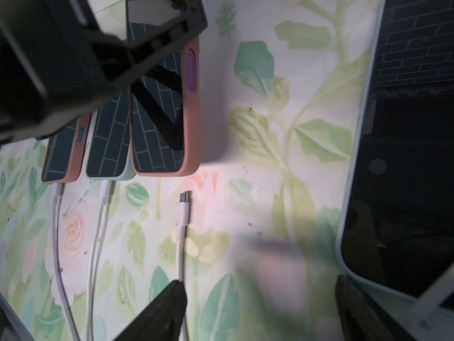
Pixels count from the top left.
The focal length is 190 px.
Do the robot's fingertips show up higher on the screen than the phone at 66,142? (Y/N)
N
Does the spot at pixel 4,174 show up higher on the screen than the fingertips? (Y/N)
Y
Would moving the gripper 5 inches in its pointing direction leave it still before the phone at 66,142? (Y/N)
Y
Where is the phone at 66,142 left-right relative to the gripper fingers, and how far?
left by 22.9 centimeters
